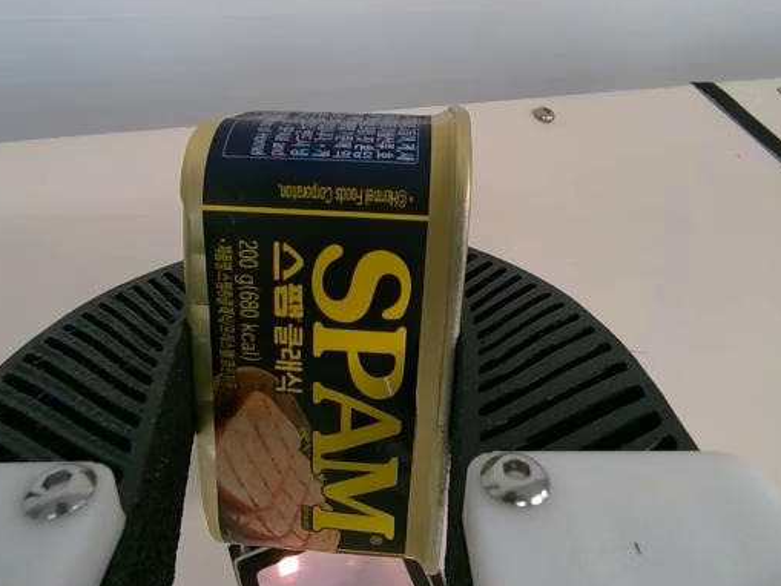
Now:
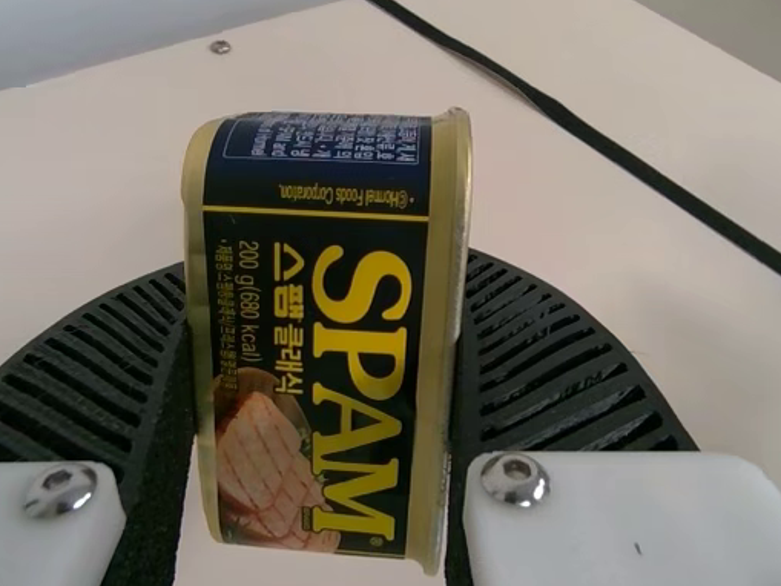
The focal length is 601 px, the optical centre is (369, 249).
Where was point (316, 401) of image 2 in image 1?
moved
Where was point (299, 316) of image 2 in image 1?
moved
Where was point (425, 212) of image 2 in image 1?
moved
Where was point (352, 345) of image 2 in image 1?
moved
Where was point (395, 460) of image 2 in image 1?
moved
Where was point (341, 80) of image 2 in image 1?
[673, 183]
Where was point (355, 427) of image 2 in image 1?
moved
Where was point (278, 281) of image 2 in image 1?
moved
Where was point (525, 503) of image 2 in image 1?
on the gripper
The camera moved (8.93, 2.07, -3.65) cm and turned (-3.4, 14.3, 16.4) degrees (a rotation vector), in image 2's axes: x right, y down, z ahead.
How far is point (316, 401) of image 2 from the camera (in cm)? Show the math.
Match in image 1: it moved, so can't triangulate
Depth by eye ≈ 10.6 cm
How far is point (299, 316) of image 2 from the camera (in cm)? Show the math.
Match in image 1: it moved, so can't triangulate
Depth by eye ≈ 10.2 cm
